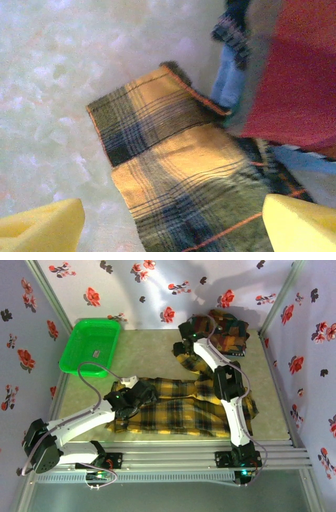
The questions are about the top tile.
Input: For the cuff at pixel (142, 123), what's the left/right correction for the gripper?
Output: Around 2.2 cm left.
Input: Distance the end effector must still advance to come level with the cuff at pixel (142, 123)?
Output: About 7.1 cm, forward only.
